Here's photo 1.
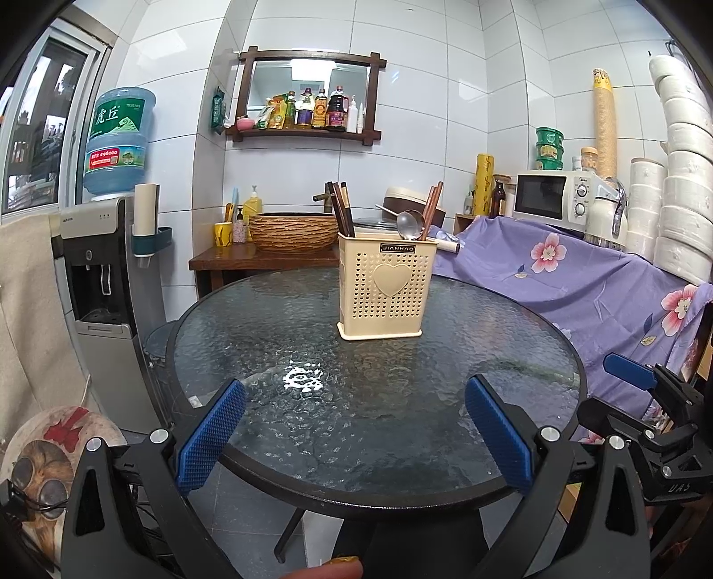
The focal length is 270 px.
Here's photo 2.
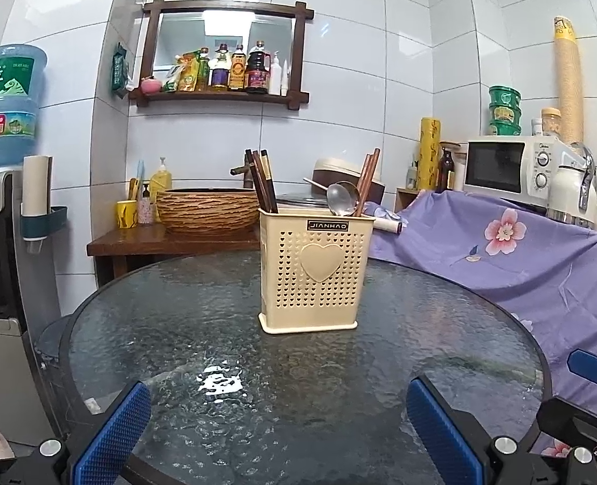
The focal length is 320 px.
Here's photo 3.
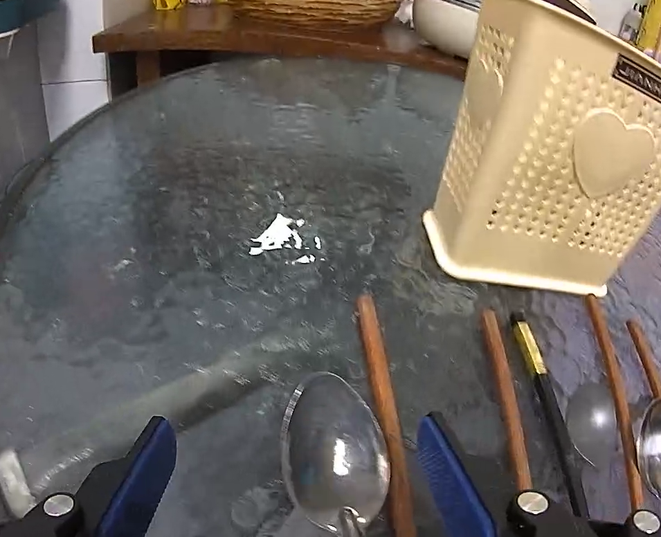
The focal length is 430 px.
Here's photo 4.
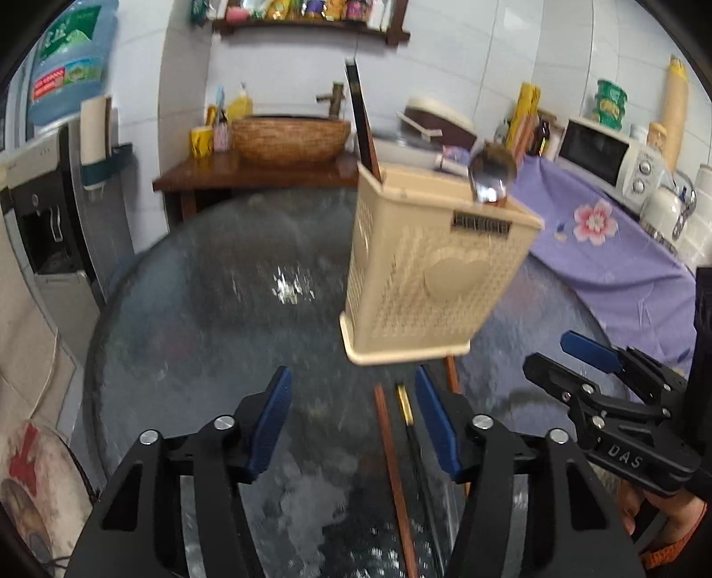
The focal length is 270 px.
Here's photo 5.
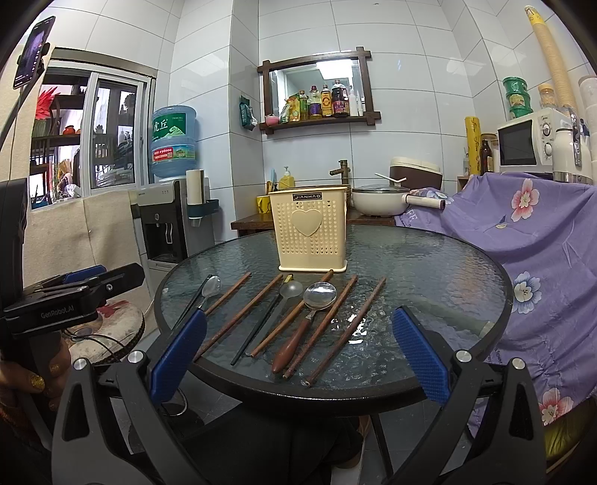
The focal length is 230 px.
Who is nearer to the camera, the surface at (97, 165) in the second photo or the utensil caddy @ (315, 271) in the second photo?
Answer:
the utensil caddy @ (315, 271) in the second photo
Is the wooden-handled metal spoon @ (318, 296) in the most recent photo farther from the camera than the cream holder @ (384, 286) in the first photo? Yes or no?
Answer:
no
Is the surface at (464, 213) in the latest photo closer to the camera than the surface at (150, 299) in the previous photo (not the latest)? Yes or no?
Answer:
no
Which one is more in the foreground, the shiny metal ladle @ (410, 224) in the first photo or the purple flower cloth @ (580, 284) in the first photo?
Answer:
the shiny metal ladle
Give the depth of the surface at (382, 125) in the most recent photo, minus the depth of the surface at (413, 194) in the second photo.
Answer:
-9.3 inches
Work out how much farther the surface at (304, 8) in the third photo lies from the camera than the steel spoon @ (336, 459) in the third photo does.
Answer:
about 21.0 inches
